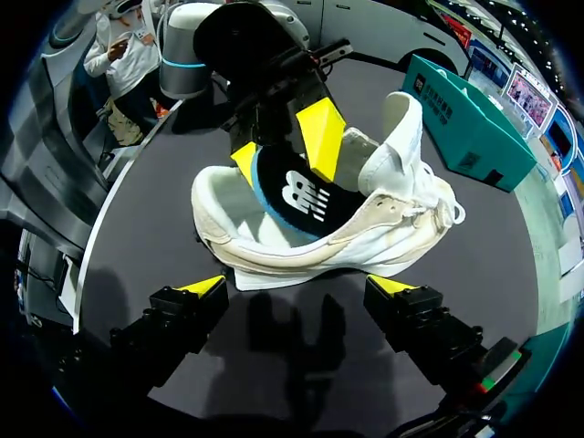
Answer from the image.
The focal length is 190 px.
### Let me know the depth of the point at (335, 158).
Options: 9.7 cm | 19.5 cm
9.7 cm

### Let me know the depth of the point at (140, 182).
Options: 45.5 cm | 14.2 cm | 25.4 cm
25.4 cm

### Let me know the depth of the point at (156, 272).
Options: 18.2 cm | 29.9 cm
18.2 cm

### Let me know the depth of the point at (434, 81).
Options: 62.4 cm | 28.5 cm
28.5 cm

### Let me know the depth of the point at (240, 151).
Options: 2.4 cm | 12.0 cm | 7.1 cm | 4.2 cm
12.0 cm

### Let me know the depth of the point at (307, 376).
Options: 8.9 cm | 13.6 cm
13.6 cm

